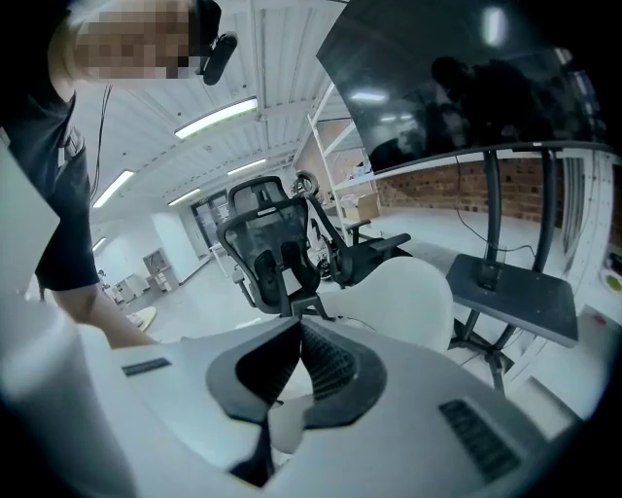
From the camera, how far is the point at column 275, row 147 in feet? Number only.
12.7
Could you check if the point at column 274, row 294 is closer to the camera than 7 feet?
Yes
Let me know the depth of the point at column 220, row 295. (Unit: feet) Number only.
8.0
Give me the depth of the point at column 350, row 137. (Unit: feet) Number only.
3.6
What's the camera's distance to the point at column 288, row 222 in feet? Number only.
2.6
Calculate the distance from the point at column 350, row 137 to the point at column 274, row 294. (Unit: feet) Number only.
4.6
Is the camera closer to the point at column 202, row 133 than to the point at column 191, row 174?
Yes
